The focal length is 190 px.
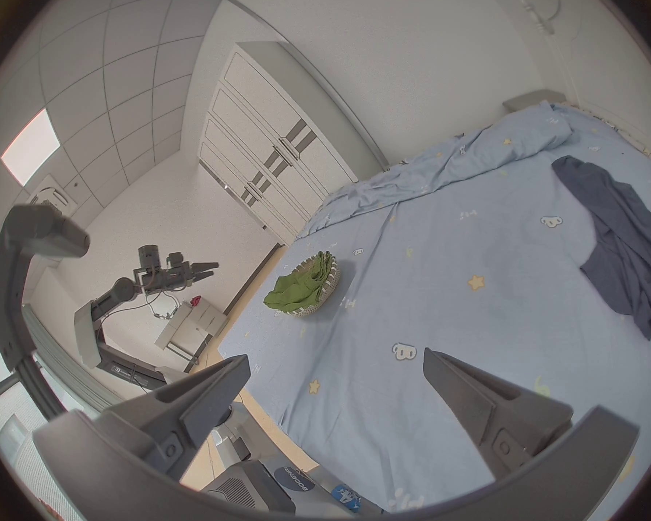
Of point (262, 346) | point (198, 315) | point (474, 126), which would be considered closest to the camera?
point (262, 346)

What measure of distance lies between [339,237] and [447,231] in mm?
545

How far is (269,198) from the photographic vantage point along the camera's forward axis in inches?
82.29

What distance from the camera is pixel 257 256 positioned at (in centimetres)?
370.0

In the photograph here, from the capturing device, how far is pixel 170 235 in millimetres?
2750

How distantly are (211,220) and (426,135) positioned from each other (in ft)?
11.79

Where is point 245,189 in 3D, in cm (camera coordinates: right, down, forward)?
(-99.2, -87.4, 216.5)

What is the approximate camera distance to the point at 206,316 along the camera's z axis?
2822 millimetres

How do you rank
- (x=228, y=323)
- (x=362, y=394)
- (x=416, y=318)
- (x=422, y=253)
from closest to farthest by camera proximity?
(x=362, y=394) → (x=416, y=318) → (x=422, y=253) → (x=228, y=323)

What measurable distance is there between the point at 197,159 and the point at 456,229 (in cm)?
423.5

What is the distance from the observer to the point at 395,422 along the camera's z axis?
0.24 metres

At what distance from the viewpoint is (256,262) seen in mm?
3664

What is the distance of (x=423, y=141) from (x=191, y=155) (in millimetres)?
3889

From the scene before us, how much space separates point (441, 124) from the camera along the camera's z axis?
1.16 meters

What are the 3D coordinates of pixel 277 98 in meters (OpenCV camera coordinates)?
(-0.363, -1.209, 1.133)

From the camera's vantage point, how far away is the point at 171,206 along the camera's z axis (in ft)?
9.17

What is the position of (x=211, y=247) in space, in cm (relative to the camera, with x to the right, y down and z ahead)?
(-210.6, -24.7, 317.5)

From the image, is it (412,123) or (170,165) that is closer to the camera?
(412,123)

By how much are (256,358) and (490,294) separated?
2.465ft

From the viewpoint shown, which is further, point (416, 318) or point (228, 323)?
point (228, 323)

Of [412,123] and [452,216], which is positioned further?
[412,123]

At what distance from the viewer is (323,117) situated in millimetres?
1282

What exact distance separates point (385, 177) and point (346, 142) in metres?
0.69
